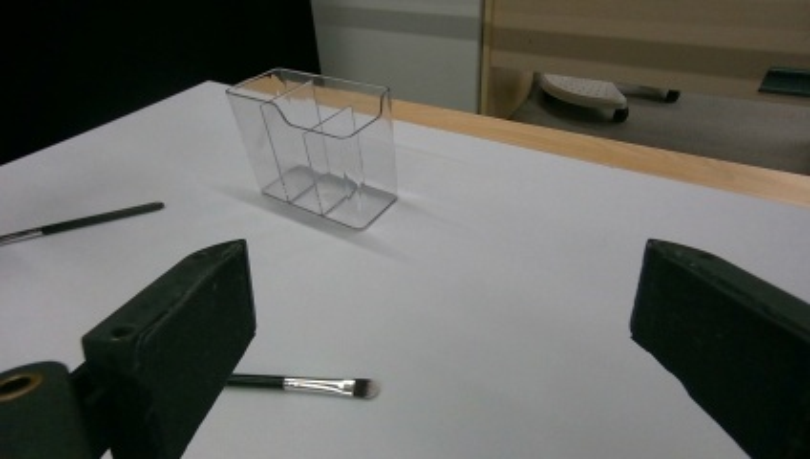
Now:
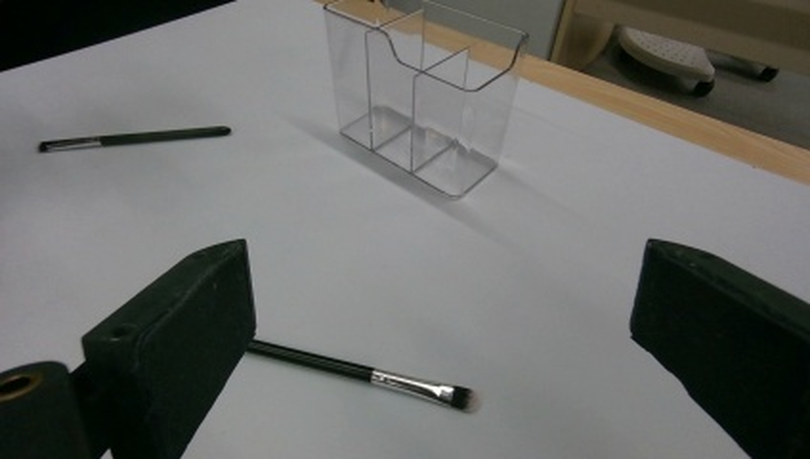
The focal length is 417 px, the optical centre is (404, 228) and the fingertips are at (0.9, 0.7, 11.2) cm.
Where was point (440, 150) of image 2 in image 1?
[347, 193]
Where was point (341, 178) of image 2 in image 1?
[262, 230]
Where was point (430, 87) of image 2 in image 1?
[317, 140]
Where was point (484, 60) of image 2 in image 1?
[364, 112]
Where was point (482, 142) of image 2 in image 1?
[375, 179]
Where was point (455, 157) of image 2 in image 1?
[359, 196]
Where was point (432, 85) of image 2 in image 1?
[318, 138]
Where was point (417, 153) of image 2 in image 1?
[324, 198]
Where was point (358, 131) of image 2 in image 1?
[277, 188]
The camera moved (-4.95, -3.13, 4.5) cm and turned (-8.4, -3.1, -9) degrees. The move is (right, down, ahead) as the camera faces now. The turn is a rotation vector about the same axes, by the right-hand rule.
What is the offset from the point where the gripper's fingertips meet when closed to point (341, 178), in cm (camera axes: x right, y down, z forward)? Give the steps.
In image 1: (262, 230)
Lens distortion: small
Without the rotation = (262, 230) rotated by (8.4, 3.1, 9) degrees = (291, 149)
Disparity in x = 291 - 341 = -50 px
Pixels from centre = 291 - 404 = -113 px
Depth = (focal length · move right - pixels from centre · move ahead) / disparity = (417 · (-4.95) - (-113) · 4.5) / (-50) = (-2064.15 - (-508.5)) / (-50) = -1555.65 / (-50) = 31.1 cm
Right of the camera = (x - centre x) · depth / focal length = (341 - 404) · 31.1 / 417 = -4.7 cm
Down from the camera = (y - centre y) · depth / focal length = (178 - 228) · 31.1 / 417 = -3.7 cm
From the fingertips = (right, down, depth) - fingertips = (-4.7, -3.7, 31.1) - (0.9, 0.7, 11.2) = (-5.6, -4.4, 19.9) cm
Would closing now pinch that exact spot? no
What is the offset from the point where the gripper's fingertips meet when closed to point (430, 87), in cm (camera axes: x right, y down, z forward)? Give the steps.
In image 1: (317, 140)
Lens distortion: small
Without the rotation = (317, 140) rotated by (8.4, 3.1, 9) degrees = (357, 64)
Disparity in x = 357 - 430 = -73 px
Pixels from centre = 357 - 404 = -47 px
Depth = (focal length · move right - pixels from centre · move ahead) / disparity = (417 · (-4.95) - (-47) · 4.5) / (-73) = (-2064.15 - (-211.5)) / (-73) = -1852.65 / (-73) = 25.4 cm
Right of the camera = (x - centre x) · depth / focal length = (430 - 404) · 25.4 / 417 = 1.6 cm
Down from the camera = (y - centre y) · depth / focal length = (87 - 228) · 25.4 / 417 = -8.6 cm
From the fingertips = (right, down, depth) - fingertips = (1.6, -8.6, 25.4) - (0.9, 0.7, 11.2) = (0.7, -9.3, 14.2) cm
Would closing now pinch that exact spot? no
